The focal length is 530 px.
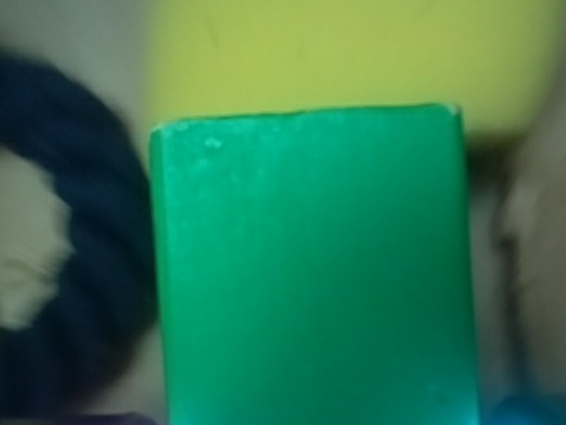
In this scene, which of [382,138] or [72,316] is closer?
[382,138]

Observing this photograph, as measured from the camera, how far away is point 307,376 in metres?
0.066

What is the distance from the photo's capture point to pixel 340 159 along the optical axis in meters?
0.068

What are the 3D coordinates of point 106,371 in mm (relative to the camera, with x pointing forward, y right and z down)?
(95, -32, 29)

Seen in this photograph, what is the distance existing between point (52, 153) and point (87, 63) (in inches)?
0.83

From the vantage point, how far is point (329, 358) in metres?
0.066

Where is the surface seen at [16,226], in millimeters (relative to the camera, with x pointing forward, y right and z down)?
(108, -54, 3)

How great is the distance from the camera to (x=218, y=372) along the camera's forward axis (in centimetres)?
6.7

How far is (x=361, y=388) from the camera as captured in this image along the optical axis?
0.065 metres

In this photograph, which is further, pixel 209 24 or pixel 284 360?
pixel 209 24

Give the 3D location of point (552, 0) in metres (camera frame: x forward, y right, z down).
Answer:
(0.093, 0.048, -0.038)

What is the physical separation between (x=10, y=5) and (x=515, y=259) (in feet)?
0.361

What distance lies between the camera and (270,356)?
6.6cm

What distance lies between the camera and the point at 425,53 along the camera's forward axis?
0.317ft

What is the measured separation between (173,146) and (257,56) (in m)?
0.039

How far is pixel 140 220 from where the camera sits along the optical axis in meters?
0.097

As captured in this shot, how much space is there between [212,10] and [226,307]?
0.062 meters

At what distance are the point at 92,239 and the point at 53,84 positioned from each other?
0.106 ft

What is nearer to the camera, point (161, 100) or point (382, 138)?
point (382, 138)

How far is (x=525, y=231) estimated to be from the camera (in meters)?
0.091
